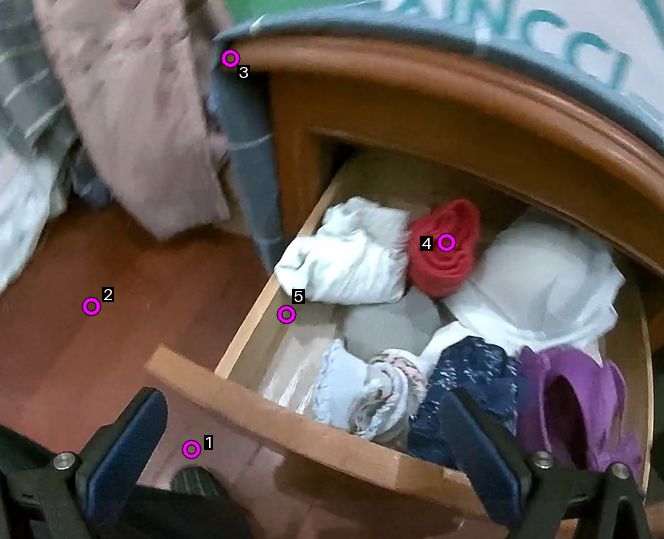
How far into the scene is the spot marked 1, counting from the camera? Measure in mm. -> 420 millimetres.
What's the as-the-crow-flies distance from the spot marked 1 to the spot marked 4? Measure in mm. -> 468 millimetres.
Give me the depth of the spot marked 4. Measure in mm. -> 203 millimetres.
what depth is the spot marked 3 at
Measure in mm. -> 165 millimetres.
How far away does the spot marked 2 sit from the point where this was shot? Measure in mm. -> 575 millimetres.
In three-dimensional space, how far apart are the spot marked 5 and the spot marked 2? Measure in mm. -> 592 millimetres.
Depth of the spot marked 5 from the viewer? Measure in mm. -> 243 millimetres.
